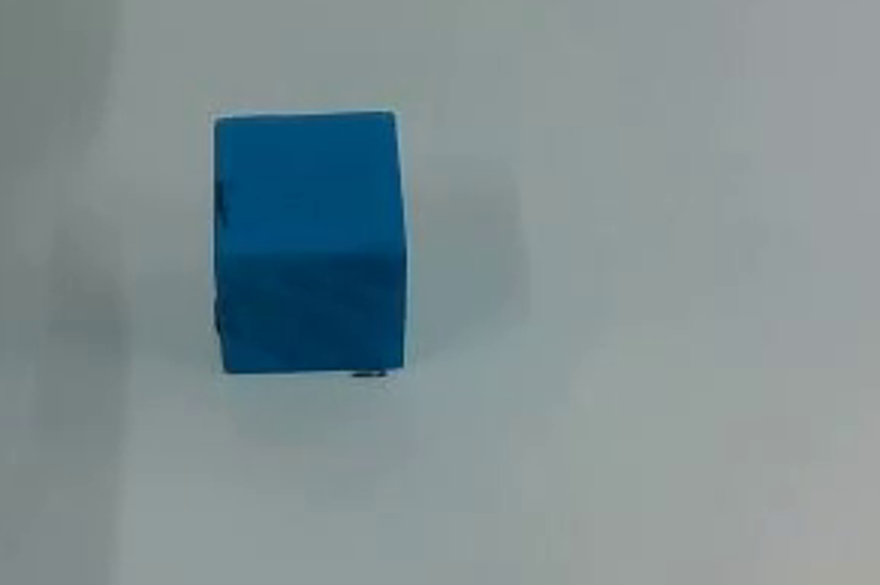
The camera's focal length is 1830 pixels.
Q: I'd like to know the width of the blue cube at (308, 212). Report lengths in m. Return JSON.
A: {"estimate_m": 0.047}
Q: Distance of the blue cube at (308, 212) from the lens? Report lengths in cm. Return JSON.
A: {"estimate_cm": 45.9}
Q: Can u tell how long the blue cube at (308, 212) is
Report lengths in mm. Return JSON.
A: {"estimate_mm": 66}
